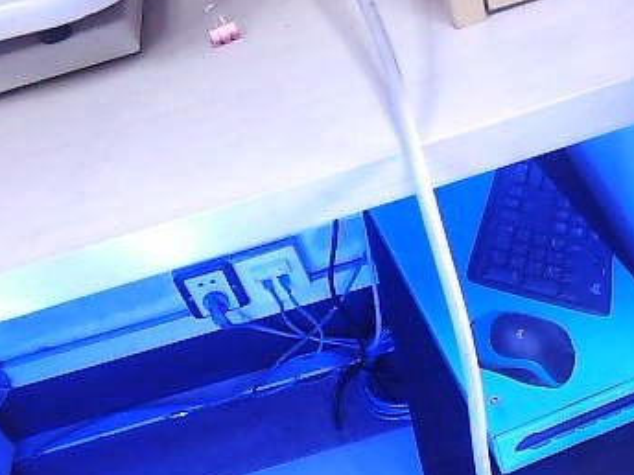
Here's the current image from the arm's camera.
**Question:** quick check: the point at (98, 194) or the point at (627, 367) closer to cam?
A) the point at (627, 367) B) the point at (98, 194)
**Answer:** B)

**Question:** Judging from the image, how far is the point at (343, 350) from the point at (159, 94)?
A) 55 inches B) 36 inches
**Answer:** B)

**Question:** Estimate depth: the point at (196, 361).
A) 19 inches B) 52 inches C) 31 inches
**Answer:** B)

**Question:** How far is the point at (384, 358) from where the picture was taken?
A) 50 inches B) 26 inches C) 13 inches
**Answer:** A)

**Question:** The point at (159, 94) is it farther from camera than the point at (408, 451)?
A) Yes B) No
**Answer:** B)

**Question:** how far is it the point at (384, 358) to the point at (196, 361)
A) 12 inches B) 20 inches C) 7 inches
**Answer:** A)

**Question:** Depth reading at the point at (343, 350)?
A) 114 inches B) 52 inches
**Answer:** B)

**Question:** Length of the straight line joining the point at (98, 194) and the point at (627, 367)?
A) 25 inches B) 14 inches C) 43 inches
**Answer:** B)

